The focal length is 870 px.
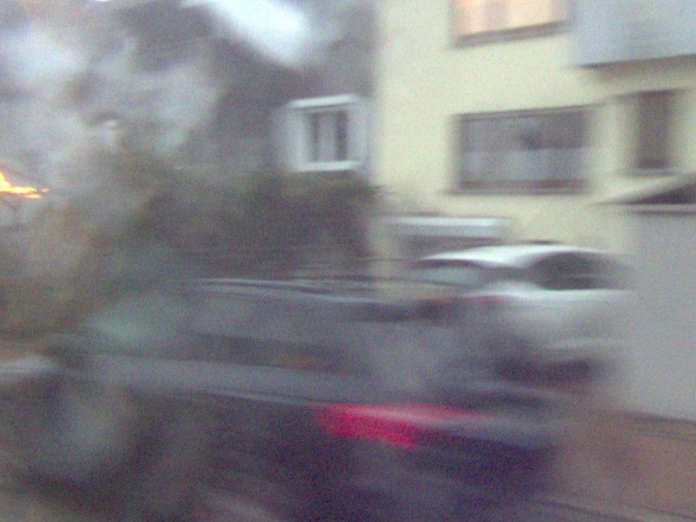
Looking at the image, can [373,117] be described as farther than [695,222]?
Yes

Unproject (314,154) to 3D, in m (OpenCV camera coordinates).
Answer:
(-0.64, -2.18, 18.43)

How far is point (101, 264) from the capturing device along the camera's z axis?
44.4 feet

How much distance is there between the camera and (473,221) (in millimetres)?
14914

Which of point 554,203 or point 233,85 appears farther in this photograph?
point 233,85

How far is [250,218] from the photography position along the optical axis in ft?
47.4

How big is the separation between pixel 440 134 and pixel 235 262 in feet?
13.9

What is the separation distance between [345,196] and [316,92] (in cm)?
284

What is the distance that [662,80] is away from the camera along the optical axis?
1099 cm

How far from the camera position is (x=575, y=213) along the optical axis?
44.0 feet

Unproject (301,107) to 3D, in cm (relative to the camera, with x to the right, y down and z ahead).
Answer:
(-89, -304, 1798)

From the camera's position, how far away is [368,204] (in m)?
16.3

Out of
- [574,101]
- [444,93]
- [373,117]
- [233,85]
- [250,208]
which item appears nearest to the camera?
[574,101]

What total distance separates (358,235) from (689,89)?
7.28m

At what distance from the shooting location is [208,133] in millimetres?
17853

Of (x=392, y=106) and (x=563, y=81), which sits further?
(x=392, y=106)

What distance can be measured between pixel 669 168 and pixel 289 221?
657 cm

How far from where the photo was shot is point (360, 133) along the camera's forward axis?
16.9 meters

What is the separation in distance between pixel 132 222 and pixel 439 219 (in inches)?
207

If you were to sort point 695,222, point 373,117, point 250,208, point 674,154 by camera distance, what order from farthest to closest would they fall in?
1. point 373,117
2. point 250,208
3. point 674,154
4. point 695,222

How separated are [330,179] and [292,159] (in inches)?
51.4

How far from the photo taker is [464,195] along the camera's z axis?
49.2ft

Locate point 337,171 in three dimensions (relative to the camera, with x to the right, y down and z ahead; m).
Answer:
(-0.16, -1.75, 17.68)
